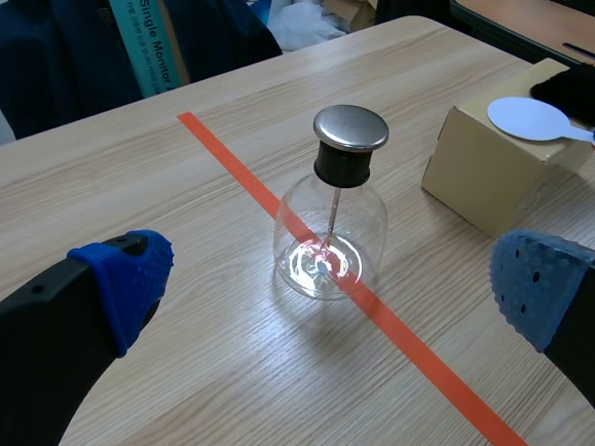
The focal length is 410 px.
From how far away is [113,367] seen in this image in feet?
0.991

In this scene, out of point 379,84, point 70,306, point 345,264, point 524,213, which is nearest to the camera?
point 70,306

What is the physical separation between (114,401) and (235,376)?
8.7cm

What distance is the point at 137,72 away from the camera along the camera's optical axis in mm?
588

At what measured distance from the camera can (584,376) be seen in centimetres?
8.1

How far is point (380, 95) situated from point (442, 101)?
8.7 centimetres

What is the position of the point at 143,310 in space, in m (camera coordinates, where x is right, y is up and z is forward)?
(-0.038, -0.022, 0.100)

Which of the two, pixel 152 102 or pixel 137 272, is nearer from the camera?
pixel 137 272

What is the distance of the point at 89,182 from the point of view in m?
0.437

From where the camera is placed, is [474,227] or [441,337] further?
[474,227]

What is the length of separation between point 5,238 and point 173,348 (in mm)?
211

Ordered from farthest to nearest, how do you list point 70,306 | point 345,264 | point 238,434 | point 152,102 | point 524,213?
point 152,102 > point 524,213 > point 345,264 > point 238,434 > point 70,306

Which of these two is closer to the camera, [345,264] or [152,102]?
[345,264]

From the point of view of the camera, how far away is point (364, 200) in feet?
0.966

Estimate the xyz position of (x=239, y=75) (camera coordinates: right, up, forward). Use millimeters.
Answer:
(-84, 214, 591)

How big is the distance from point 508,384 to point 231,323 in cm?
22.1

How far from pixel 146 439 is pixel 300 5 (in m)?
2.386

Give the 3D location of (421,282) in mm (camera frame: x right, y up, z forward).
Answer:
(113, -54, 365)

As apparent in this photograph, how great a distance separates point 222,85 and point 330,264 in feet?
1.193

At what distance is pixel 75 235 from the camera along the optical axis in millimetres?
388

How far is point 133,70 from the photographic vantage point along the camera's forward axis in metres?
0.583

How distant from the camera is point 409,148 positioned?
49.2cm

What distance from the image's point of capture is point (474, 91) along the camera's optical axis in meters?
0.585
